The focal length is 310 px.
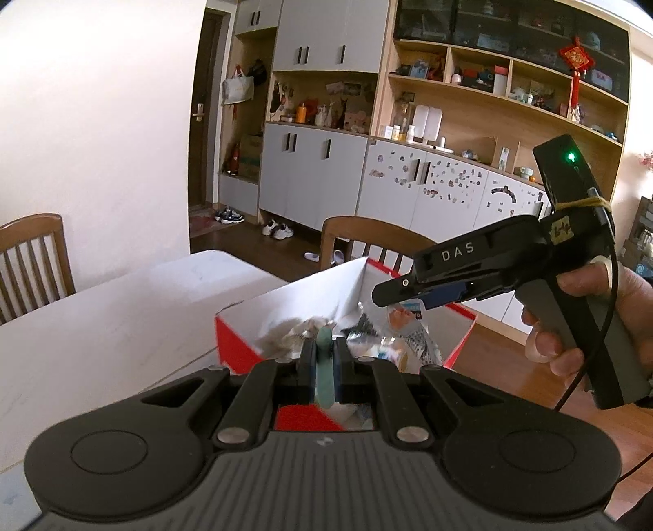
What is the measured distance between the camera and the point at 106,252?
40.70 inches

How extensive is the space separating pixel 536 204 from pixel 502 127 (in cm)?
61.4

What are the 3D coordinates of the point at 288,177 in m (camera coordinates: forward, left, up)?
(2.485, 0.299, 0.789)

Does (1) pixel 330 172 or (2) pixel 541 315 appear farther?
(1) pixel 330 172

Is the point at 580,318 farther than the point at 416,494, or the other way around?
the point at 580,318

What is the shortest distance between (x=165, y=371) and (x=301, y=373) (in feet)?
1.180

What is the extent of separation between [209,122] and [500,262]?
10.778 ft

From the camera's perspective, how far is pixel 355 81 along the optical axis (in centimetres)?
217.5

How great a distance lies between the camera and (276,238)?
8.775ft

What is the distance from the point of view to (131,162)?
98.7 centimetres

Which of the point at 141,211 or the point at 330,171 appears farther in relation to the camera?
the point at 330,171

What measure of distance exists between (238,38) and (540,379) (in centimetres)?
387.7

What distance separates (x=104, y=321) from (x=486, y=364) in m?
1.835

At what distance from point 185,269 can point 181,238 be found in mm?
867

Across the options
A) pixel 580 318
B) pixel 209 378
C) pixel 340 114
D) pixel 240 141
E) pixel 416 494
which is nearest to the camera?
pixel 416 494

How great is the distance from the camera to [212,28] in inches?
88.28

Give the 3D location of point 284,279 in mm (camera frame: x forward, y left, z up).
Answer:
(2158, 280, -64)

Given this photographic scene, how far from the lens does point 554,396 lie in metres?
1.326

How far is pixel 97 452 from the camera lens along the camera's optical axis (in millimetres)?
42

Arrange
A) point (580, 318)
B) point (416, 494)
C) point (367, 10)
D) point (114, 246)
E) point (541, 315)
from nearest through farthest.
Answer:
point (416, 494) < point (580, 318) < point (541, 315) < point (114, 246) < point (367, 10)

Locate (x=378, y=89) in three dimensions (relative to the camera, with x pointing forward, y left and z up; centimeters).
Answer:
(180.9, -37.7, 124.2)

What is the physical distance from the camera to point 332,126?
2.377 m

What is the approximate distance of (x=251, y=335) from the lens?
14.77 inches
